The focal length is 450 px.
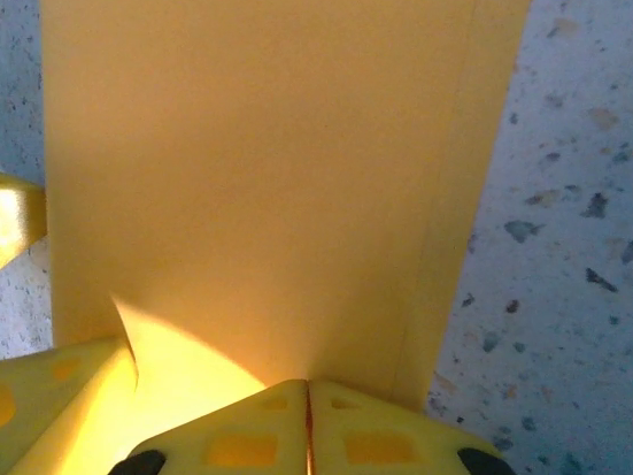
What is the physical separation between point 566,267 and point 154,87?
84mm

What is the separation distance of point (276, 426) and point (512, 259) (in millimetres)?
45

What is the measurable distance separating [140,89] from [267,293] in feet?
0.171

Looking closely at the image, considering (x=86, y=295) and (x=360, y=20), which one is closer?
(x=360, y=20)

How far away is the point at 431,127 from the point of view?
71mm

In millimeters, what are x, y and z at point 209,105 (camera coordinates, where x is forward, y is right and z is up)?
(89, -21, 26)

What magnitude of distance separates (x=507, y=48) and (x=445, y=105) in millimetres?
11

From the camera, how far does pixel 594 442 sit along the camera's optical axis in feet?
0.215

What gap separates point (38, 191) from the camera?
14.0 centimetres

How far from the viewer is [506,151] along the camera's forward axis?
0.218 feet

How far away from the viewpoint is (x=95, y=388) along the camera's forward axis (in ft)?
0.267

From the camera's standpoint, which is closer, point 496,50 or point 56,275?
point 496,50

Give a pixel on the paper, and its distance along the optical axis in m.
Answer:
[267, 139], 0.084 m

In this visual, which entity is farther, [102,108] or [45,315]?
[45,315]

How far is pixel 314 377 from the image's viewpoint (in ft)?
0.292

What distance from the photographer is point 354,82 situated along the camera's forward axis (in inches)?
2.96

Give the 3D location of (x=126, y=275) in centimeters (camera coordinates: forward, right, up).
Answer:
(10.5, -4.5, -0.9)

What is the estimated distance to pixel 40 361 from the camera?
0.081 meters
